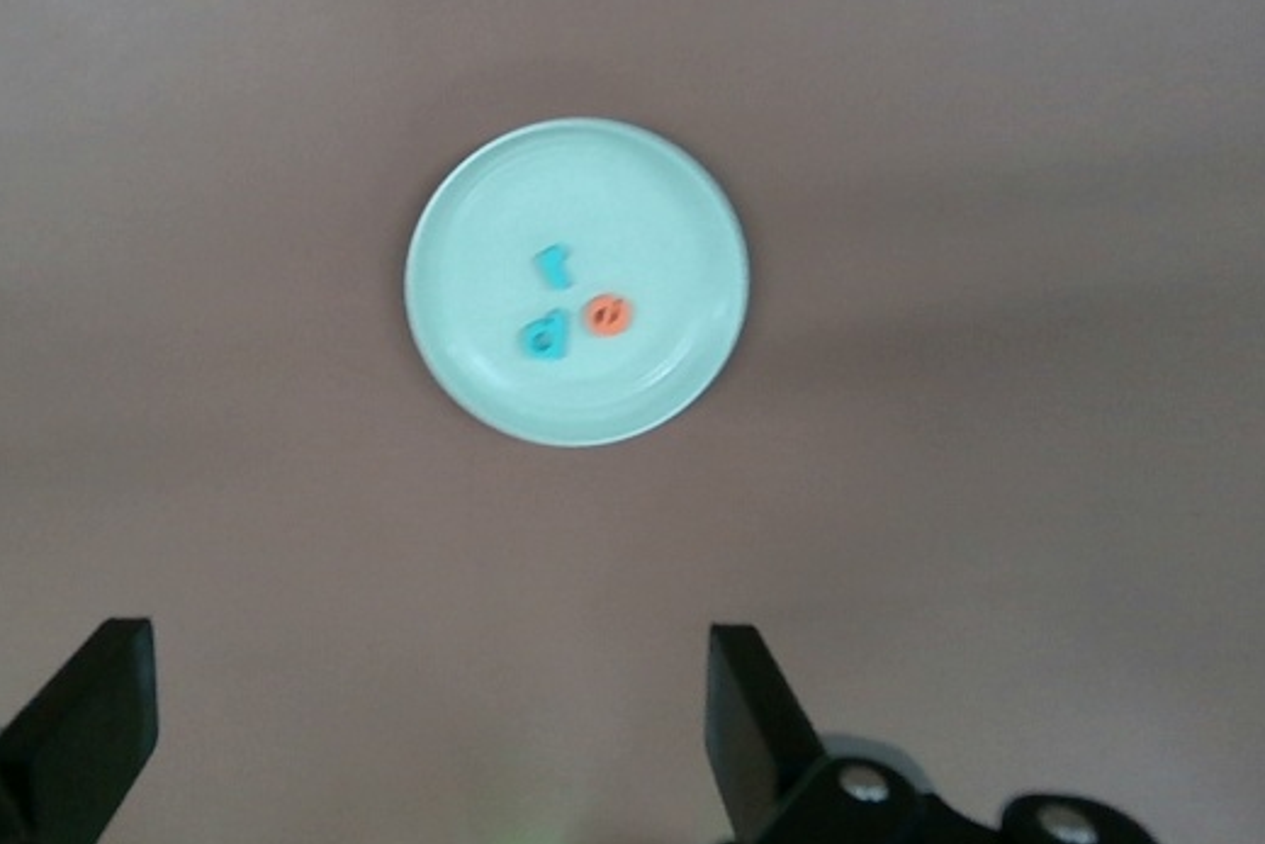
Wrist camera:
how wide the blue plate at (580, 268) is, in cm? Reply in plain English.
About 19.9 centimeters.
